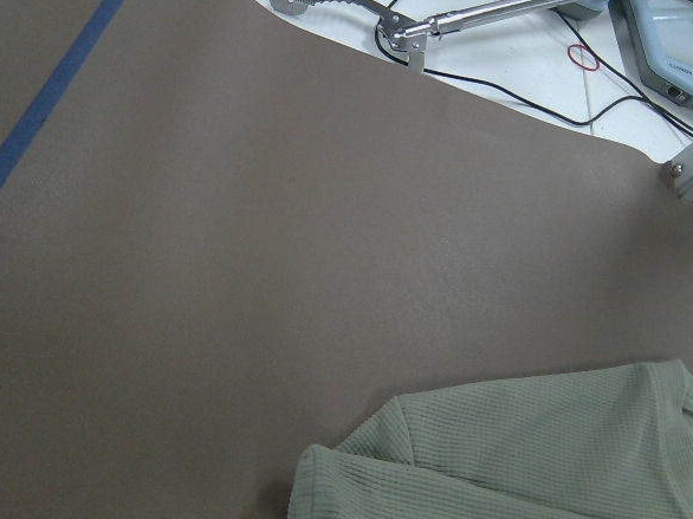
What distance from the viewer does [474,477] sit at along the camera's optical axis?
0.229 metres

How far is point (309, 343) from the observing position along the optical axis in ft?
0.776

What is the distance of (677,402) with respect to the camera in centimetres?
28.2

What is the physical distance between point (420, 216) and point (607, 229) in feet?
0.411

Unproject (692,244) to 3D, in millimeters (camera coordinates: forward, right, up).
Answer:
(351, 221, 10)

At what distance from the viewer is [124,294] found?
22.2 cm

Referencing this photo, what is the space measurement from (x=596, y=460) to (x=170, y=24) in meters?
0.312

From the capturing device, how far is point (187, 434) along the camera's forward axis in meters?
0.204

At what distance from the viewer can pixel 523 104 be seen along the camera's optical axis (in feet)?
1.808

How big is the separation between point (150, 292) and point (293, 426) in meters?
0.080

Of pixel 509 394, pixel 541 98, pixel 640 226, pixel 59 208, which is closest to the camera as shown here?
pixel 59 208

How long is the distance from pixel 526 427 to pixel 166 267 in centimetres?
17.4

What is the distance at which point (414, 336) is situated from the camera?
0.254 meters

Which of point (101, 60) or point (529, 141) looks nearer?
point (101, 60)

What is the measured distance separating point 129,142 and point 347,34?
0.319 metres

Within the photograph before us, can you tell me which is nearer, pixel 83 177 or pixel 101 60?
pixel 83 177

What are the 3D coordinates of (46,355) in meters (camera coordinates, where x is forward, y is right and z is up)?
(0.202, -0.110, -0.035)

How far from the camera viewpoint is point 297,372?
0.228m

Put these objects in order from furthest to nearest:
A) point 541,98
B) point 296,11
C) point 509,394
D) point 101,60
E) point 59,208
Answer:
point 541,98 → point 296,11 → point 101,60 → point 509,394 → point 59,208

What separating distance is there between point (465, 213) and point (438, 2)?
383 millimetres

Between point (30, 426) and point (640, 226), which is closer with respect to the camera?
point (30, 426)

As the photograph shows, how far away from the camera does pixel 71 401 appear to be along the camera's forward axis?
19.7 cm

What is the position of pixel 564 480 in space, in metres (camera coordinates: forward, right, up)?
(0.242, 0.096, -0.097)
